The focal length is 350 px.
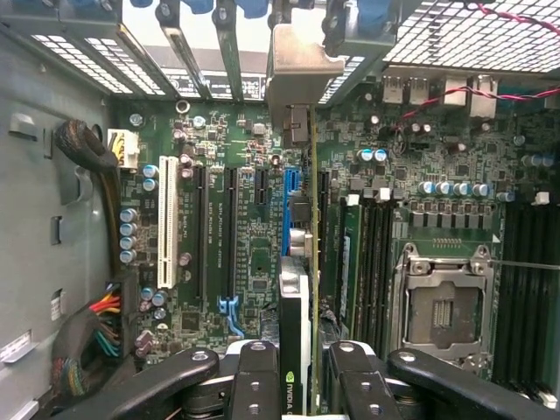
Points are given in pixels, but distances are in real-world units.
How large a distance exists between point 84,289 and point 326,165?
6.78 inches

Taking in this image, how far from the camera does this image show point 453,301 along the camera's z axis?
0.822 feet

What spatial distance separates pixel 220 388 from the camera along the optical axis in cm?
9.3

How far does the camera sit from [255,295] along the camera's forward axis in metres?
0.243

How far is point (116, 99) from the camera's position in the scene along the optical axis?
22.4 centimetres

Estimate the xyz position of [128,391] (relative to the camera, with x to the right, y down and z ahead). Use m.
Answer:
(-0.036, 0.042, 0.081)

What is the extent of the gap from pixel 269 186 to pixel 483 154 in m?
0.156

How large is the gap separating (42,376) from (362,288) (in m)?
0.193

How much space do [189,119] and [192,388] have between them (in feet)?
0.599

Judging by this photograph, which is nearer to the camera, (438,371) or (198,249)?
(438,371)

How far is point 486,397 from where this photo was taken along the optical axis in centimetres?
8.0

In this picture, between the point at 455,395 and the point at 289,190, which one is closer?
the point at 455,395

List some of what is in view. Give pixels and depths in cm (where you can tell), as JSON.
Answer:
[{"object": "processor socket", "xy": [443, 306], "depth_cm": 25.1}, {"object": "gpu", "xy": [302, 263]}, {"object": "silvery end bracket", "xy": [298, 71]}]

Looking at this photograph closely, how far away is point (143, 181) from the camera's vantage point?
0.230 meters

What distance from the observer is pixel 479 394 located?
8.2 centimetres

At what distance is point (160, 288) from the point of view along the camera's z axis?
23.6cm

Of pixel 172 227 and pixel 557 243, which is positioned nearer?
pixel 172 227

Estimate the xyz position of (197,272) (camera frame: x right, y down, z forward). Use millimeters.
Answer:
(-56, 40, 236)
